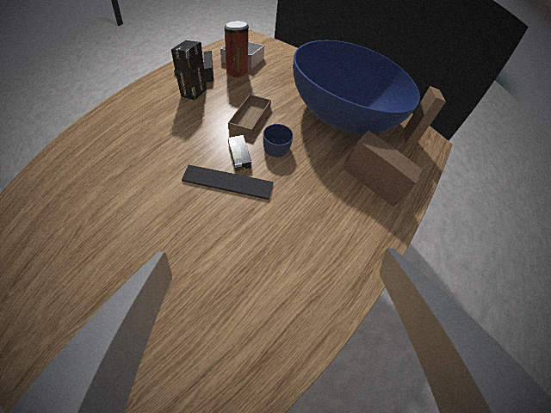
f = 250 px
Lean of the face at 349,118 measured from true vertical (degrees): 13°
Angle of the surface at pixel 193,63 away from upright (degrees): 1°
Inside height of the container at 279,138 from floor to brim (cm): 3.2 cm
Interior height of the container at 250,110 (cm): 1.8 cm
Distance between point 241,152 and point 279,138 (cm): 8.4 cm
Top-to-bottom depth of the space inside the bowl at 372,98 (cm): 11.1 cm
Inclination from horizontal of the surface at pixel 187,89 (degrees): 90°
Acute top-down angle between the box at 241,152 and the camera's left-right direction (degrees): 73°
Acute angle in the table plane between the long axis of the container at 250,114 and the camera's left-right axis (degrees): 70°
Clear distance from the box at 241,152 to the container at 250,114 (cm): 1.4 cm
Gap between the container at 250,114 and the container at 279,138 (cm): 2.6 cm
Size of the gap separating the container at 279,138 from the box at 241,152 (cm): 2.9 cm
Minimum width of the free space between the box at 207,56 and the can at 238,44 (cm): 3.2 cm
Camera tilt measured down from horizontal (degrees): 62°
